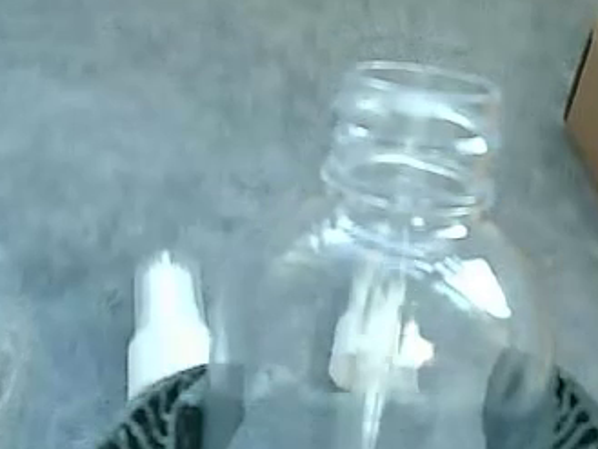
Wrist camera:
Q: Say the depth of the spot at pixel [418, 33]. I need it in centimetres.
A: The spot at pixel [418, 33] sits 30.7 centimetres from the camera.
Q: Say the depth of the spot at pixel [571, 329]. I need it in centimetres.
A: The spot at pixel [571, 329] sits 22.2 centimetres from the camera.
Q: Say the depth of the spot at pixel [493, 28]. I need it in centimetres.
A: The spot at pixel [493, 28] sits 30.9 centimetres from the camera.
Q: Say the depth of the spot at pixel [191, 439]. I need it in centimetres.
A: The spot at pixel [191, 439] sits 11.0 centimetres from the camera.
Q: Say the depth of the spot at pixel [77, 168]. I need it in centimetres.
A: The spot at pixel [77, 168] sits 26.4 centimetres from the camera.
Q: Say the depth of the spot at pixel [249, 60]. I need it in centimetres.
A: The spot at pixel [249, 60] sits 29.8 centimetres from the camera.
